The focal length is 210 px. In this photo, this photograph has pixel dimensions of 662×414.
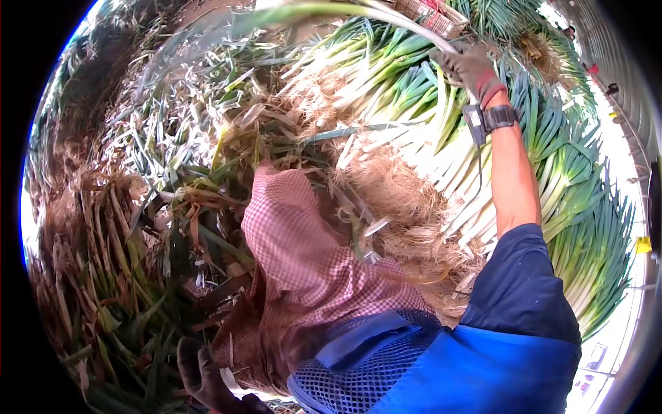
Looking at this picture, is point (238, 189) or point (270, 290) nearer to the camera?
point (270, 290)

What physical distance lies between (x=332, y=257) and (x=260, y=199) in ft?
0.57

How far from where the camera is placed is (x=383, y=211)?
662mm

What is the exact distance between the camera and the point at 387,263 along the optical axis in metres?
0.56

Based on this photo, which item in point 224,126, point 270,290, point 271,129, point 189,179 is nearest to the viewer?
point 270,290

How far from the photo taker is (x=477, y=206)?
510 millimetres

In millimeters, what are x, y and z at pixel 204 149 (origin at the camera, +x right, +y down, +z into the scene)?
(-491, -213, 595)

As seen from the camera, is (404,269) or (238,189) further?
(404,269)

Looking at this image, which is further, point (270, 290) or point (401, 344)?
point (270, 290)

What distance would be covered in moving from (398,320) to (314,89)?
81.2cm

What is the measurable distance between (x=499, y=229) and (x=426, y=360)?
226 millimetres

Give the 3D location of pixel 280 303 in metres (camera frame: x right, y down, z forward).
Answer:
(-0.149, 0.213, 0.435)

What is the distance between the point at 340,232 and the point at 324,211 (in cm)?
10.4

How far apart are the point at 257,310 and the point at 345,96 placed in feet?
2.55

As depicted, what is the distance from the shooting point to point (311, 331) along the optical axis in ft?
1.20

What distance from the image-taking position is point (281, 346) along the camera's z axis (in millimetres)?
376

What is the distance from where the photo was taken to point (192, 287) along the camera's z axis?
0.70 metres

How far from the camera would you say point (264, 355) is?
0.39 m

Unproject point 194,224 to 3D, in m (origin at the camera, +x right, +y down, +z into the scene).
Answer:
(-0.378, 0.036, 0.429)

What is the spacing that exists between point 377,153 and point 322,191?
0.904 feet

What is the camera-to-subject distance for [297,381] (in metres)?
0.20

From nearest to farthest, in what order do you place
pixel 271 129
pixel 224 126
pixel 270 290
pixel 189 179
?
pixel 270 290
pixel 189 179
pixel 224 126
pixel 271 129

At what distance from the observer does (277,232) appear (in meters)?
0.35
